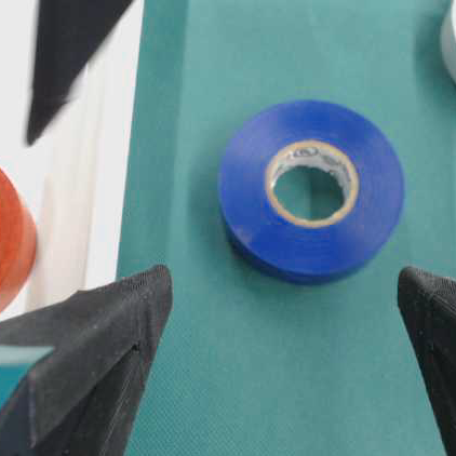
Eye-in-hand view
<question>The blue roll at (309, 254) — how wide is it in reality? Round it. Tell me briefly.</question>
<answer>7 cm</answer>
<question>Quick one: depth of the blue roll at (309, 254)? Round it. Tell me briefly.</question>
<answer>I'd say 26 cm.</answer>
